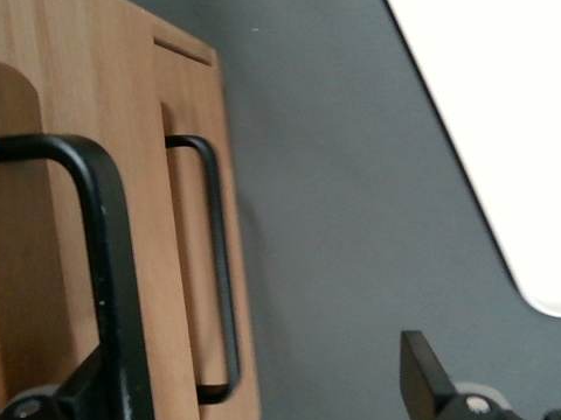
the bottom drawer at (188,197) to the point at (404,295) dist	21.0 centimetres
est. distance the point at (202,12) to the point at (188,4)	1.5 centimetres
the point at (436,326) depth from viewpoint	38.9 centimetres
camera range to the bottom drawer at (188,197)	29.2 centimetres
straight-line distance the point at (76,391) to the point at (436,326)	33.7 centimetres
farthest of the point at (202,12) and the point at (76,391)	the point at (202,12)
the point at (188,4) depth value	38.8 centimetres
